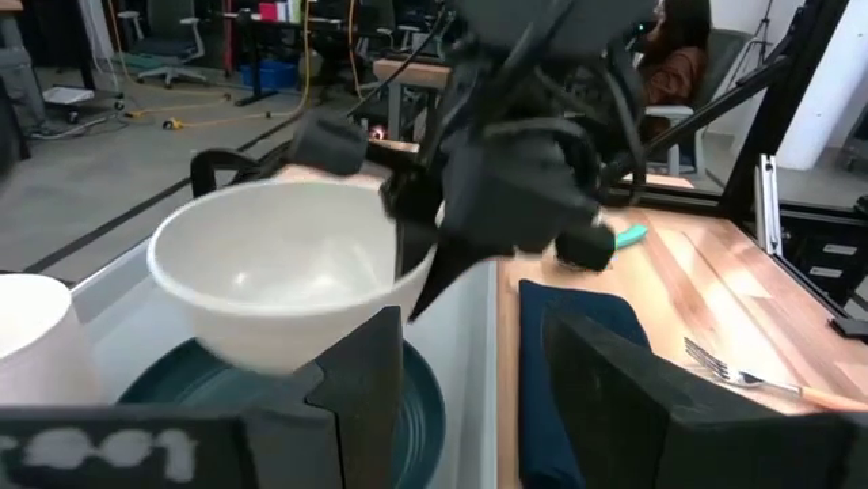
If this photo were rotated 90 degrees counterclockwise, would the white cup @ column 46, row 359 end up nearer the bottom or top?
Bottom
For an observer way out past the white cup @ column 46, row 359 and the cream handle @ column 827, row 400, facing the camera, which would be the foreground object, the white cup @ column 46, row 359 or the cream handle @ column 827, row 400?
The cream handle
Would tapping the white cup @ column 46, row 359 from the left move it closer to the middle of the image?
Yes
